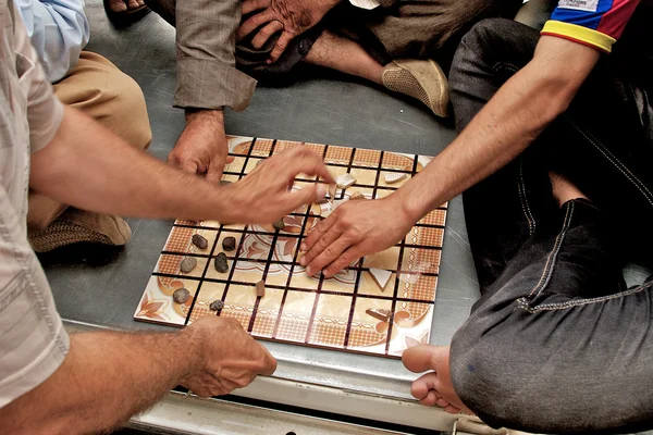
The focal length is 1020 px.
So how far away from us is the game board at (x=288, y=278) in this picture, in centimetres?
About 164.9 centimetres
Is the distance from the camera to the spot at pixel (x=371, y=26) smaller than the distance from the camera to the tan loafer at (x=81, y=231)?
No
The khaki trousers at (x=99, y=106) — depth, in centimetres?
About 167.3 centimetres
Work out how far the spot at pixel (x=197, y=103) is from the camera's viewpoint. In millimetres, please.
About 1829 millimetres
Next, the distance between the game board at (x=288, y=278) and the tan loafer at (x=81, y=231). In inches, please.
About 13.9 inches
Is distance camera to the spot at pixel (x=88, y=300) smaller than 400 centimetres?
Yes
